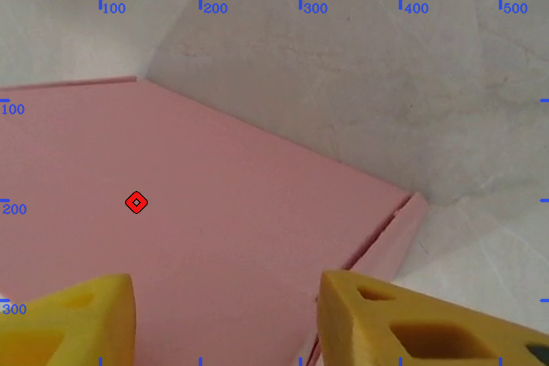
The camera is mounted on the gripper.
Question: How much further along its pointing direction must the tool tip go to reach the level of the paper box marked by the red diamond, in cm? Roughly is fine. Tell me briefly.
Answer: 5 cm in the pointing direction.

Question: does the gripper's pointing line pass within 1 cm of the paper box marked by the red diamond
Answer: no

